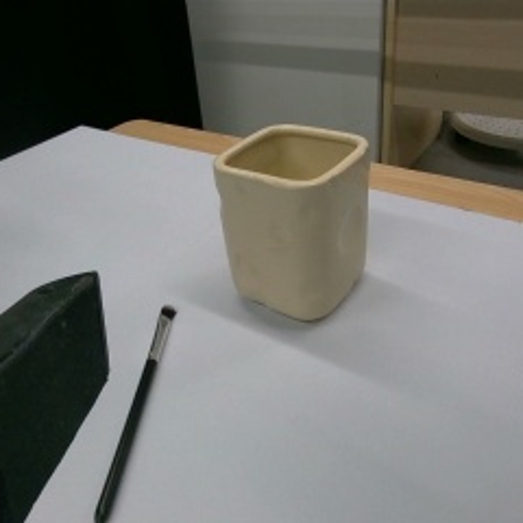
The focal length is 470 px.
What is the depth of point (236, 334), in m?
0.319
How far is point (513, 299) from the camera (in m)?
0.324
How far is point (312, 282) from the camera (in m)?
0.293
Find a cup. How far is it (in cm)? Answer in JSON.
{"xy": [321, 225], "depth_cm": 27.1}
